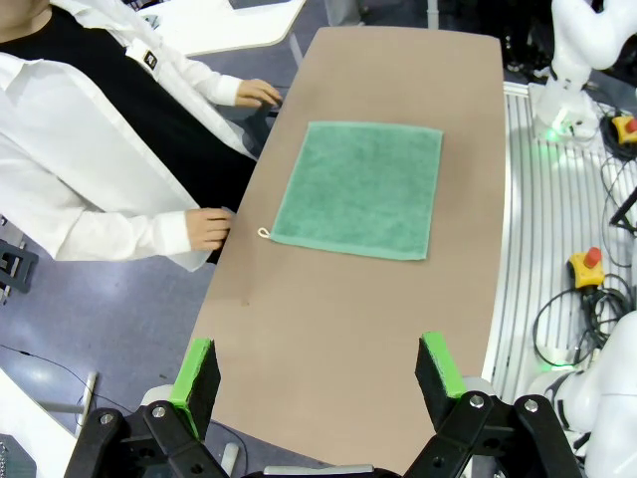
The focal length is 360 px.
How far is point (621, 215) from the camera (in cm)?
64.9
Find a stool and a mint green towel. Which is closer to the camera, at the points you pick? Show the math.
Stool: pixel (18, 281), depth ≈ 215.2 cm
Mint green towel: pixel (361, 186), depth ≈ 79.6 cm
Comparison: 79.6 < 215.2
Answer: mint green towel
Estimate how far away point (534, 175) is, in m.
0.85
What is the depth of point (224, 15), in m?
1.30
